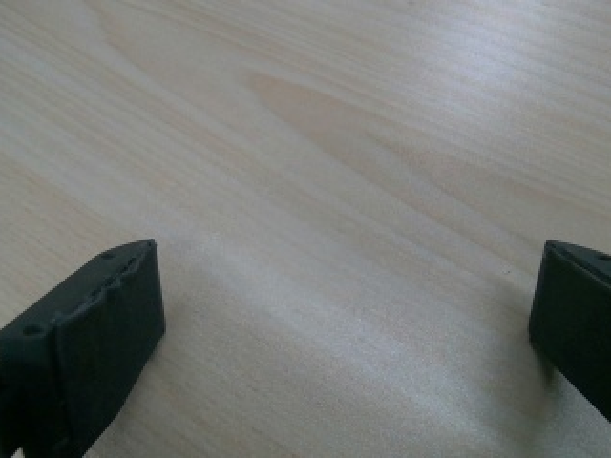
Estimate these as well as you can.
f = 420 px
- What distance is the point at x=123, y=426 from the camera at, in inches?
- 3.6 inches
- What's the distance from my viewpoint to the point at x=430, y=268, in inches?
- 4.3 inches
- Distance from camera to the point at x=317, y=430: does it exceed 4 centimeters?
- yes
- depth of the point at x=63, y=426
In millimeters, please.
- 59 millimeters
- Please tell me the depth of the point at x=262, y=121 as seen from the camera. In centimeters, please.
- 13.1 centimeters
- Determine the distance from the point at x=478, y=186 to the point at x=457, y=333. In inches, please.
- 1.8 inches
